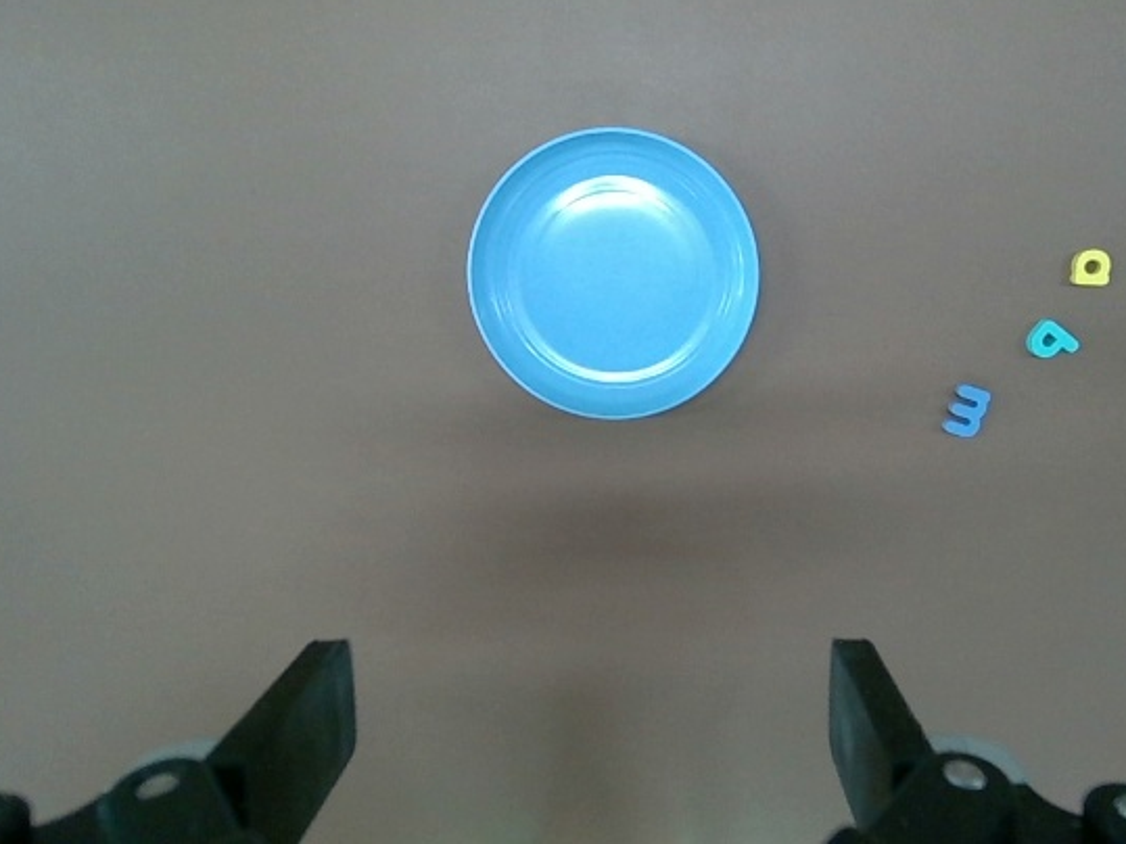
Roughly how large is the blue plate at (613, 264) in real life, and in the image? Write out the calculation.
True size ≈ 19.7 cm
Edge pixels: (613, 128), (613, 418)
Apparent size = 418 - 128 = 290 px
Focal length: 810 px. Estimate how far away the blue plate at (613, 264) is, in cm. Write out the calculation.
Depth = focal length * true size / apparent size = 810 * 19.7 / 290 = 55.0 cm
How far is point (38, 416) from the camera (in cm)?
59.8
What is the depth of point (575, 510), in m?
0.601
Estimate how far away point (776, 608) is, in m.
0.611
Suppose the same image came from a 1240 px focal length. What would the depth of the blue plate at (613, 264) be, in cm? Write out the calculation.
Depth = focal length * true size / apparent size = 1240 * 19.7 / 290 = 84.2 cm
